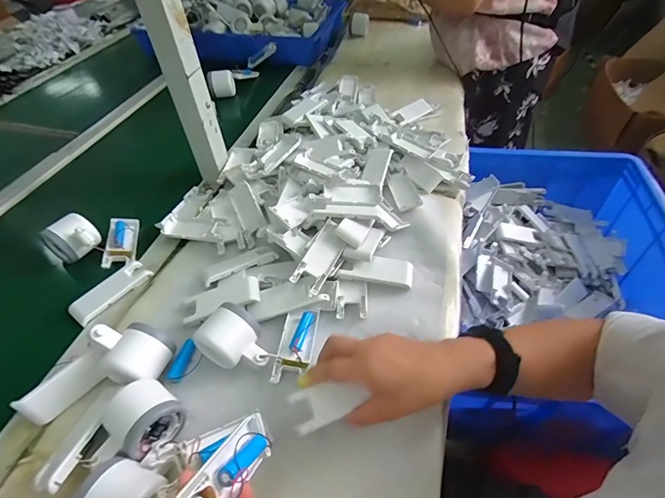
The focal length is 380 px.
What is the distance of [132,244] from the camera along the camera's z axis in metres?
0.586

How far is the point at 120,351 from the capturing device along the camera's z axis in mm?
397

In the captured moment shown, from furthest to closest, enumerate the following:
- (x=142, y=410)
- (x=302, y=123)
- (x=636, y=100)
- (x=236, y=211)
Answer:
(x=636, y=100)
(x=302, y=123)
(x=236, y=211)
(x=142, y=410)

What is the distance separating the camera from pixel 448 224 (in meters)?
0.577

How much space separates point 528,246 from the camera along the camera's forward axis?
74.0cm

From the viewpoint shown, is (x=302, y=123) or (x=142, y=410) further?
(x=302, y=123)

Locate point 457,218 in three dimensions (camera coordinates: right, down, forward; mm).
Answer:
(194, -48, 584)

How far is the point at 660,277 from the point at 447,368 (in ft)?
1.773

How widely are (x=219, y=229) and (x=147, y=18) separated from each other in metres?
0.283

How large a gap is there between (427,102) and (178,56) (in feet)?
1.661

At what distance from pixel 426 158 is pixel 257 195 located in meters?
0.286

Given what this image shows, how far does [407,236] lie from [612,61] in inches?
77.89

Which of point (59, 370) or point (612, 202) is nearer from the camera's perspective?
point (59, 370)

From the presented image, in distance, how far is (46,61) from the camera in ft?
3.379

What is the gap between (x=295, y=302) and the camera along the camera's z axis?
0.484 meters

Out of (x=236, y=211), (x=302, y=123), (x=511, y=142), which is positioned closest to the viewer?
(x=236, y=211)

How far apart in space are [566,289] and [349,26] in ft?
2.912

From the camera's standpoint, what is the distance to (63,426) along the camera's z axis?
402 millimetres

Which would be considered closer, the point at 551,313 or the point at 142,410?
the point at 142,410

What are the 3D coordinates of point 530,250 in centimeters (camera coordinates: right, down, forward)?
(39.3, 0.2, 74.3)

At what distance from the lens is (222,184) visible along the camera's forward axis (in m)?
0.644

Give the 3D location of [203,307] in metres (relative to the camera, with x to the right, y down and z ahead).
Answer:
(-0.160, 0.073, 0.485)

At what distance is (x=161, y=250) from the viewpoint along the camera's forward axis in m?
0.572
